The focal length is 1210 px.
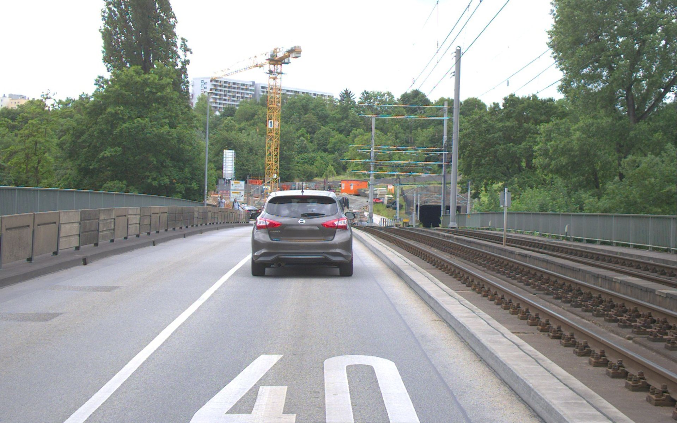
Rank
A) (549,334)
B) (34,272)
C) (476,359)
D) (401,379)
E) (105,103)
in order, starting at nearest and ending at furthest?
1. (401,379)
2. (476,359)
3. (549,334)
4. (34,272)
5. (105,103)

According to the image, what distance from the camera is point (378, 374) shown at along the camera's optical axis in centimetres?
983

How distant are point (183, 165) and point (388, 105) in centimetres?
1405

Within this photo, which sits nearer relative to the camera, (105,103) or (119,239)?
(119,239)

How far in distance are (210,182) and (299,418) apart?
72464 millimetres

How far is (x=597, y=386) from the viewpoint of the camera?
9769 millimetres

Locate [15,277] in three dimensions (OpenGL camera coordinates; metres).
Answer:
(-4.69, -1.02, -17.65)

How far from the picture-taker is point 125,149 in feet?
252

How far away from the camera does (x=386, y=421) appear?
25.7ft

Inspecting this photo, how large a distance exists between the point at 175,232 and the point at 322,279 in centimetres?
1877

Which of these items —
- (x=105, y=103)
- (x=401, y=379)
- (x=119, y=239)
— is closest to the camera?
(x=401, y=379)

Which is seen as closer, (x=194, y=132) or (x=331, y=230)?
(x=331, y=230)

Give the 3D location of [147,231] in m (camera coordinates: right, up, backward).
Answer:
(-5.16, -0.67, -33.10)

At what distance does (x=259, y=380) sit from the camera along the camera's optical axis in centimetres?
947

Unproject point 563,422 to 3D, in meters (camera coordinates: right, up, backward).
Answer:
(1.41, -1.33, -7.49)

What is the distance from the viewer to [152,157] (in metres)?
78.1

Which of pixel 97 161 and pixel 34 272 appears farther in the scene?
pixel 97 161

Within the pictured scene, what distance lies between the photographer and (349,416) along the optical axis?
315 inches

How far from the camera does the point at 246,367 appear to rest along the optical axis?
10096mm

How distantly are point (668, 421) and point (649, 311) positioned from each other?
24.3 ft

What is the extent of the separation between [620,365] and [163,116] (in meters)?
69.7

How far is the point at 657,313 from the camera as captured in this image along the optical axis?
15087 millimetres

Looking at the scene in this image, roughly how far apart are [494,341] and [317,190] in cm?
1059
